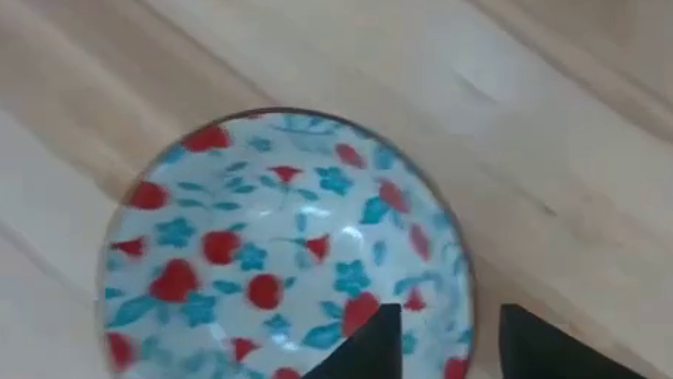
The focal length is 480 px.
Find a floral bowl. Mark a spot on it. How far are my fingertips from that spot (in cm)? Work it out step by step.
Where the fingertips would meet: at (451, 319), depth ≈ 10.9 cm
Floral bowl: at (281, 229), depth ≈ 18.8 cm
Ahead = object depth - fingertip depth = 18.8 - 10.9 = 7.9 cm
Right of the fingertips ≈ -5.9 cm
Down from the fingertips ≈ -2.2 cm
Distance = sqrt(ahead^2 + right^2 + down^2) = sqrt(7.9^2 + (-5.9)^2 + (-2.2)^2) = 10.1 cm
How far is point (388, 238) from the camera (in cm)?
17.9
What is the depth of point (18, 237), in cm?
22.1
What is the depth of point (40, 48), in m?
0.21
